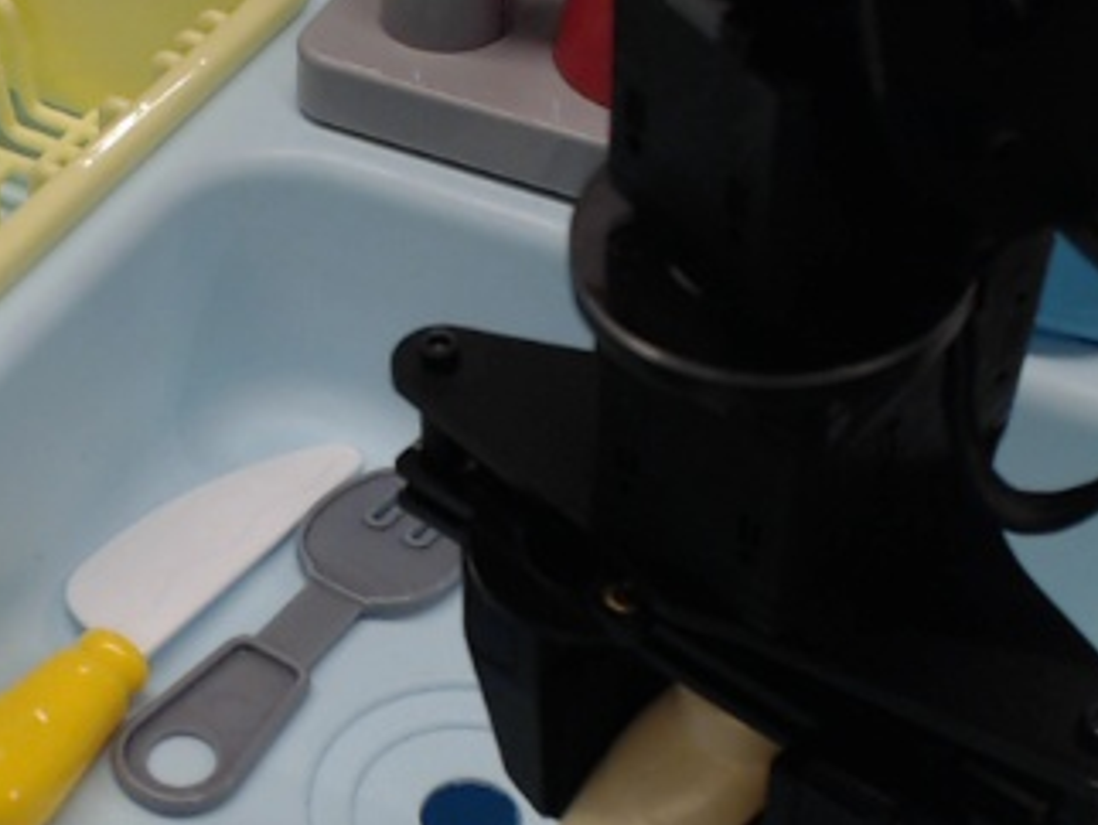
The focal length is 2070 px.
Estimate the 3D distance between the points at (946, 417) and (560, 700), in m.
0.068
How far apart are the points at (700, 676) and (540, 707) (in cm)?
2.3
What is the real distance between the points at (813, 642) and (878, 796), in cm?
1.9
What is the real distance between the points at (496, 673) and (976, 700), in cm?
6.9
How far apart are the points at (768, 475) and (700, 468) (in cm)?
0.9
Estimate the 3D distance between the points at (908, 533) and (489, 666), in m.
0.060
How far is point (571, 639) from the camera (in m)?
0.259
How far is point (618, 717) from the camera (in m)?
0.291
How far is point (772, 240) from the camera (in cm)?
18.5
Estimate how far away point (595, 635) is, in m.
0.270
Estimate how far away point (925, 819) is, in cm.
23.7
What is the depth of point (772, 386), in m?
0.193
